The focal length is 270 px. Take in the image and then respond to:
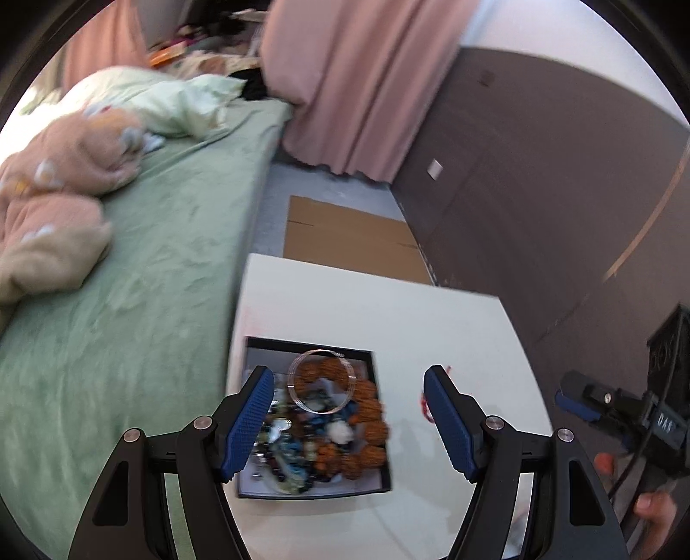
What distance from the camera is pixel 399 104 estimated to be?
121.8cm

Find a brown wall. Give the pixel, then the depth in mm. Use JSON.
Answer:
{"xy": [539, 194], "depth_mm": 665}

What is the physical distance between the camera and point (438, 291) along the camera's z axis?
1.328 feet

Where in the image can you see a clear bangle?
(321, 381)

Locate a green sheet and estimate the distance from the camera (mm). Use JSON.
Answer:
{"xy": [151, 259], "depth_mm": 257}

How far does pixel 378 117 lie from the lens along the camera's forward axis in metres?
1.263

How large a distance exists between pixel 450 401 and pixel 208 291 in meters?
0.268

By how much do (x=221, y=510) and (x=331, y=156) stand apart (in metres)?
1.693

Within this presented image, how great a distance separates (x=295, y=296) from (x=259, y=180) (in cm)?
34.4

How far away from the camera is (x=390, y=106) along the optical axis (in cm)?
122.1

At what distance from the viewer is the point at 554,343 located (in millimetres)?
592

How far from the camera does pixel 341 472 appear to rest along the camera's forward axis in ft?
0.525

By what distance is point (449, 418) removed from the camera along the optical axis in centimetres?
8.0

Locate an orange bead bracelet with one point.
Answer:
(367, 414)

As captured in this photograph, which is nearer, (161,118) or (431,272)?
(161,118)

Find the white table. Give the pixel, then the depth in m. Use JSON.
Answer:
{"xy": [388, 310], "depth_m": 0.340}

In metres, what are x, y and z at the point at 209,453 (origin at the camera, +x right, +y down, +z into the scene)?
(-0.042, 0.048, 0.064)

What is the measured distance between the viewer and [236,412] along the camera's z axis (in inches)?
3.30

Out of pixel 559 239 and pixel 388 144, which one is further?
pixel 388 144

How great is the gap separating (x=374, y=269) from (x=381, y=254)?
131mm

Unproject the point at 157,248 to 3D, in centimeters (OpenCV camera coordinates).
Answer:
(-24.1, -6.5, 27.0)
